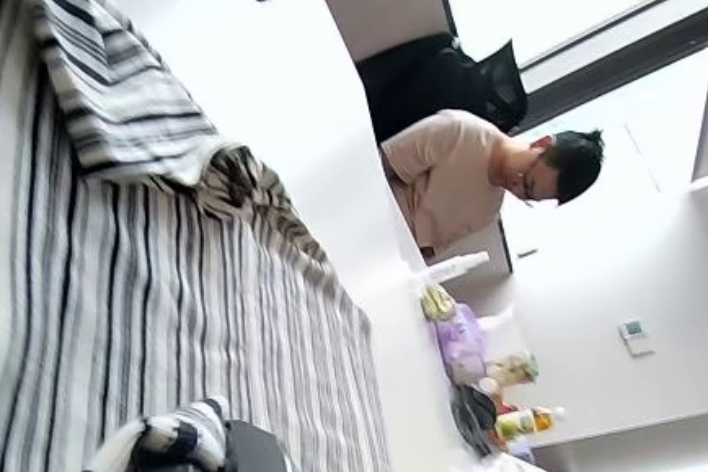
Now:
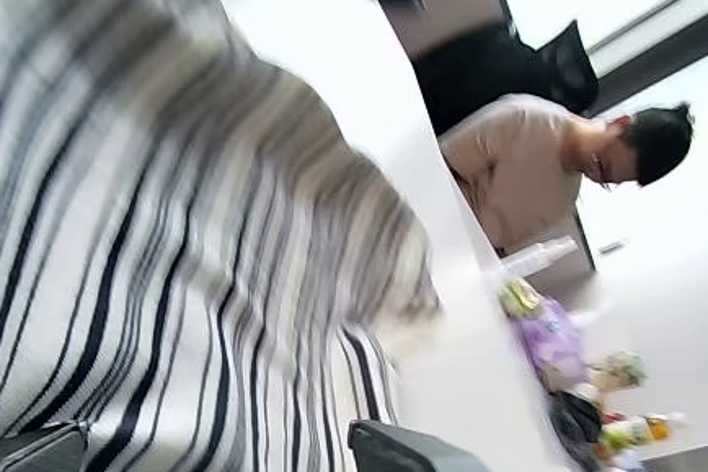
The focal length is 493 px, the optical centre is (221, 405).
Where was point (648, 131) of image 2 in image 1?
[566, 153]
